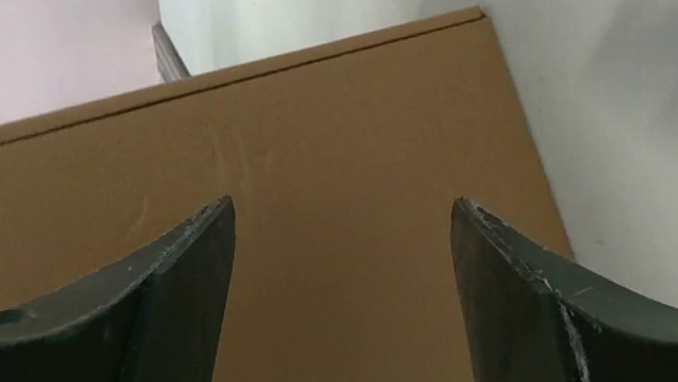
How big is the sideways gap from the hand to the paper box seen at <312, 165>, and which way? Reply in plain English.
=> I'd say 1.0 centimetres to the left.
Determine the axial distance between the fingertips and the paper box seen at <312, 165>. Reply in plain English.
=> Still 2.9 centimetres.
